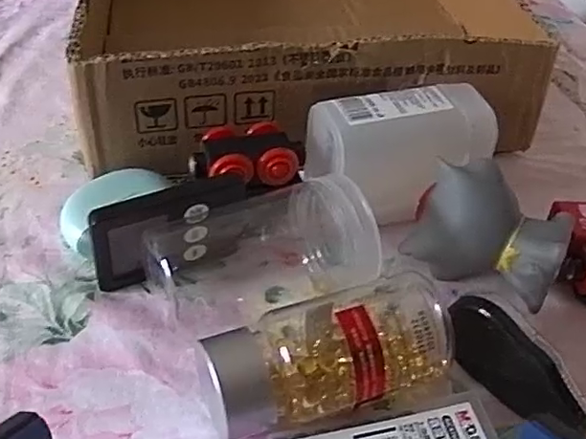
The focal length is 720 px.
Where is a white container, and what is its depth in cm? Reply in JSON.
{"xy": [387, 142], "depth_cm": 31.5}
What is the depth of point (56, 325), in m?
0.299
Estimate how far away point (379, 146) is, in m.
0.314
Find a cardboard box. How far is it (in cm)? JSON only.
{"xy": [237, 12], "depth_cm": 47.4}
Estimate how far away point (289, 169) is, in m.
0.321
